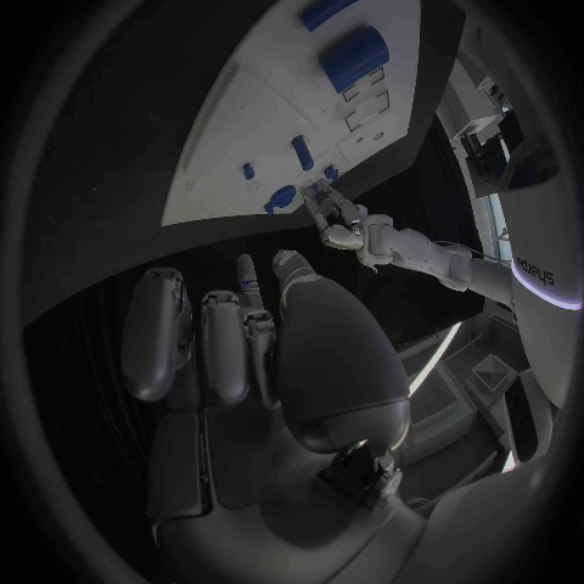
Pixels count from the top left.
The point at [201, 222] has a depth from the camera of 0.288 m.
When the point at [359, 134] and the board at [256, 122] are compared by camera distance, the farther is the point at [359, 134].
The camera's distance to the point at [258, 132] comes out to 0.142 m.
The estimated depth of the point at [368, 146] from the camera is 0.276 m.
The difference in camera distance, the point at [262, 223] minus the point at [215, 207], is 0.220 m.
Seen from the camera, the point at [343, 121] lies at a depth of 0.190 m.
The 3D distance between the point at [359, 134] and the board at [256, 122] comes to 0.203 m.
